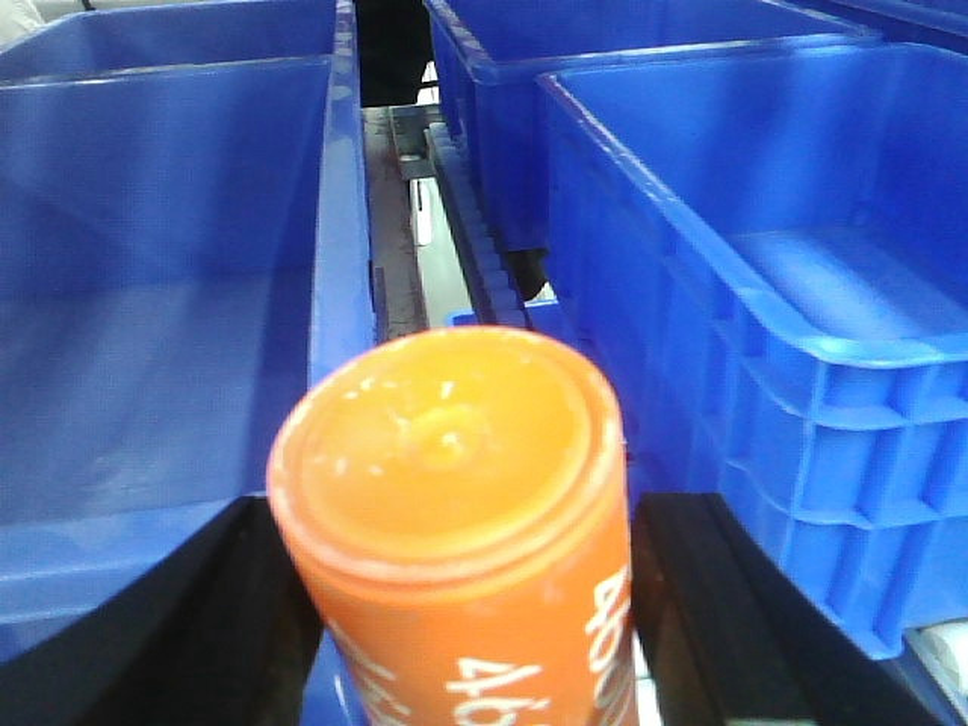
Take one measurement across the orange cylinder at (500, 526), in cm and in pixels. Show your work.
Actual span ≈ 4.2 cm
Edges: (281, 530), (628, 524)
Span in the image = √((628 − 281)² + (530 − 524)²) = 347 px
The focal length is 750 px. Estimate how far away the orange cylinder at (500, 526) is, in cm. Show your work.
Depth = focal length × actual span ÷ span in the image = 750 × 4.2 ÷ 347 = 9.1 cm
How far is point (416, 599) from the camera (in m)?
0.081
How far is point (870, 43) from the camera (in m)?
0.605
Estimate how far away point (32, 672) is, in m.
0.070
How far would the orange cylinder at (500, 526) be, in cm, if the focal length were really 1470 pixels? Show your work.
Depth = focal length × actual span ÷ span in the image = 1470 × 4.2 ÷ 347 = 17.8 cm
